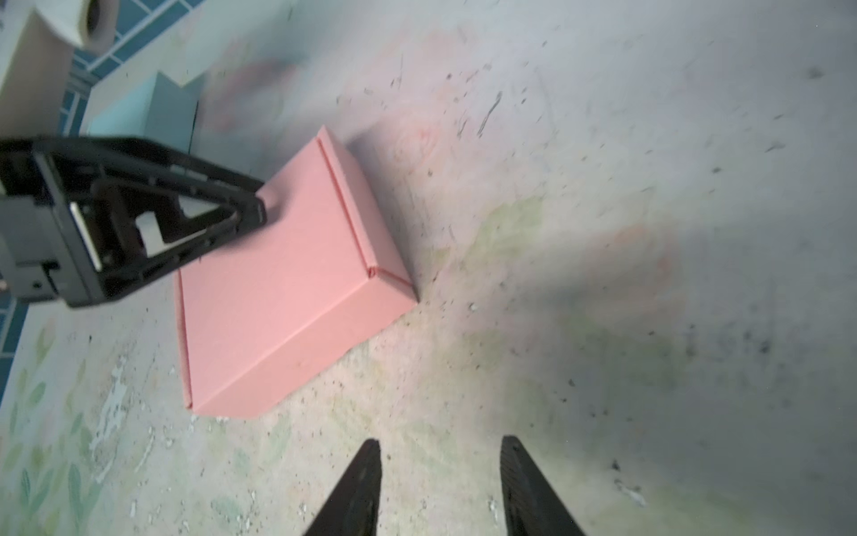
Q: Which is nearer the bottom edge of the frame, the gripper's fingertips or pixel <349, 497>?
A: pixel <349, 497>
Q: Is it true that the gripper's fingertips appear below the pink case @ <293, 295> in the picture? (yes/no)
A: yes
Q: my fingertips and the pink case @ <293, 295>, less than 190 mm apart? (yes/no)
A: yes
